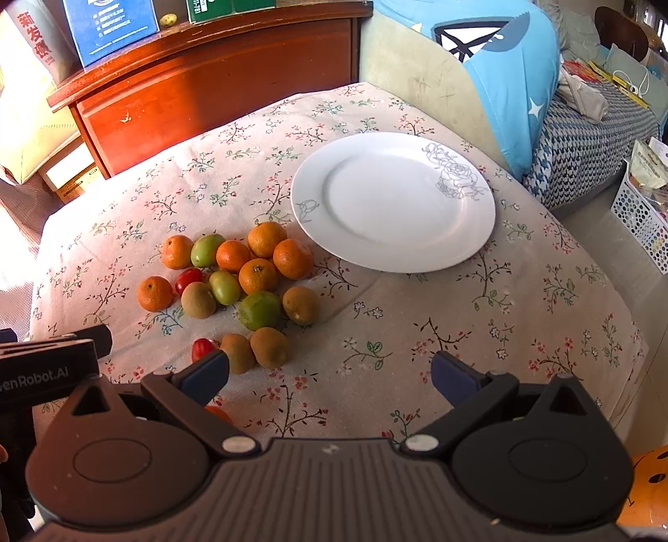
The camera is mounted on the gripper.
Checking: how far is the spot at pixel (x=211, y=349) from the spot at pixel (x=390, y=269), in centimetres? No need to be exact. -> 15
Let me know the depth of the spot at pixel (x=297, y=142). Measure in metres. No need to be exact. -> 0.37
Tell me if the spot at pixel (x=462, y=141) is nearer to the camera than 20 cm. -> no
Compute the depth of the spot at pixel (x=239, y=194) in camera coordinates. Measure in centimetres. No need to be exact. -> 32
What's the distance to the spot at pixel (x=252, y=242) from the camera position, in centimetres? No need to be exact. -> 25
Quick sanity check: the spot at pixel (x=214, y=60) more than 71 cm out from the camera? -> no
